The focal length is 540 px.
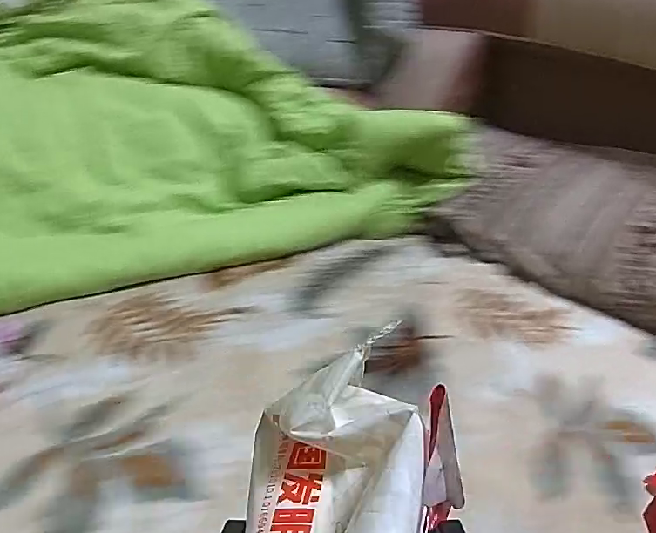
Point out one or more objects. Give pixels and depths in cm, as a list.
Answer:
- bed (87,479): 29.1 cm

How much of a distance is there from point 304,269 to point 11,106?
18.00 inches

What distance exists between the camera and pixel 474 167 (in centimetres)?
76.7

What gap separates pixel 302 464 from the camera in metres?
0.097

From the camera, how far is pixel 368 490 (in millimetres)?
84

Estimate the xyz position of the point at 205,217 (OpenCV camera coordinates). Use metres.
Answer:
(-0.149, -0.064, 0.645)

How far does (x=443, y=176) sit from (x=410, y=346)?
374 mm

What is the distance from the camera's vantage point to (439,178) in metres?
0.763

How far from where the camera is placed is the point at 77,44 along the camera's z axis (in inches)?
27.71

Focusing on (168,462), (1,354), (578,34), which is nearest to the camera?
(168,462)

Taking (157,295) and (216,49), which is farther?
(216,49)

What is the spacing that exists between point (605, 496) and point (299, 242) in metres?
0.463

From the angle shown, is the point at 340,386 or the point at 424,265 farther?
the point at 424,265

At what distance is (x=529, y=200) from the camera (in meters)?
0.705

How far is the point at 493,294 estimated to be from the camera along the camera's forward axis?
1.905ft

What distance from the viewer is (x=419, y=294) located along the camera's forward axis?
0.546 meters

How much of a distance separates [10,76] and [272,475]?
80.4 cm

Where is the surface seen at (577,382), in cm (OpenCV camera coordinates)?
(21.7, 9.3, 42.2)
